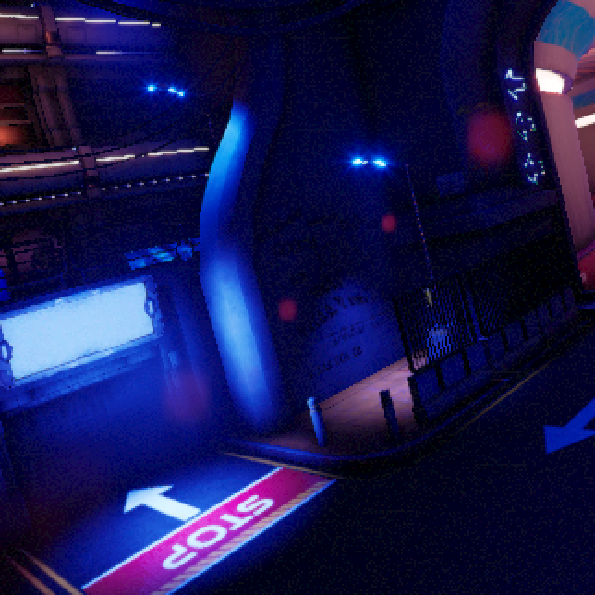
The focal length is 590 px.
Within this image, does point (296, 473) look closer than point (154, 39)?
Yes

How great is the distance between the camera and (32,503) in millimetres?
14159

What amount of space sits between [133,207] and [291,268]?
28.2ft

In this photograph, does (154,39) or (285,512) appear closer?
(285,512)

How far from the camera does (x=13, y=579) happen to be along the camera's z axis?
11587mm

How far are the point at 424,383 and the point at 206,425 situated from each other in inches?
247

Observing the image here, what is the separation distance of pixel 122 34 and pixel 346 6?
34.7ft

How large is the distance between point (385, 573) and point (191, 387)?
8869mm

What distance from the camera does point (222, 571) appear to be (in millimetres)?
9694

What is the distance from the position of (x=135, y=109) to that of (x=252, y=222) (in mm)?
10215

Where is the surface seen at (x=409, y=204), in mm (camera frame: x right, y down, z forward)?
(3570, -2974, 18185)

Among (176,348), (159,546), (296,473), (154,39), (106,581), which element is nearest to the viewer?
(106,581)

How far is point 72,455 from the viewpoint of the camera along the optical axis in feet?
48.4

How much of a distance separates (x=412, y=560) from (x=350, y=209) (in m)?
11.1

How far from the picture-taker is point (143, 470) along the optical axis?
15.5m

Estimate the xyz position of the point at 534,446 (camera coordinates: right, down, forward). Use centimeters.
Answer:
(440, 270, 1072)

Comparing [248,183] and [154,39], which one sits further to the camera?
[154,39]

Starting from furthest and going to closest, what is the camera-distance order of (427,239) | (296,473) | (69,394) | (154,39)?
1. (154,39)
2. (427,239)
3. (69,394)
4. (296,473)

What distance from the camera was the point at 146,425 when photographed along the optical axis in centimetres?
1591

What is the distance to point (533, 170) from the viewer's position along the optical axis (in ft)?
61.3

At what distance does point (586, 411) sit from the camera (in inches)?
454

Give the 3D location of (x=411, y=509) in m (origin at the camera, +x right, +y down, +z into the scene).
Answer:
(1.91, 3.45, 9.85)

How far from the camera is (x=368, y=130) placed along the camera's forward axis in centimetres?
1831
